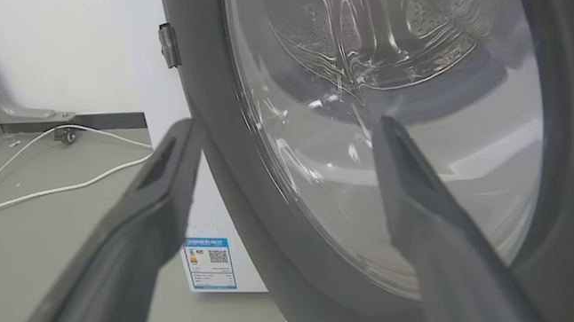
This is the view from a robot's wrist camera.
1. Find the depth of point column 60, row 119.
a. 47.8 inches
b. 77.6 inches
a. 47.8 inches
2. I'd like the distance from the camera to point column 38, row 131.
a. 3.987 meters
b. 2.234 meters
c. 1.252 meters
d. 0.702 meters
c. 1.252 meters
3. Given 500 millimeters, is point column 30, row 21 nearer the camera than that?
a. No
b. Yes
a. No
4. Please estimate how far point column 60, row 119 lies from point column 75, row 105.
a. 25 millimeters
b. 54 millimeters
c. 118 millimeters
b. 54 millimeters
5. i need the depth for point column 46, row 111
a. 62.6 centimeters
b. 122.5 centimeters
b. 122.5 centimeters
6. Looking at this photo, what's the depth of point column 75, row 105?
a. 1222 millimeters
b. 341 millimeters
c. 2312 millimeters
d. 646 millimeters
a. 1222 millimeters
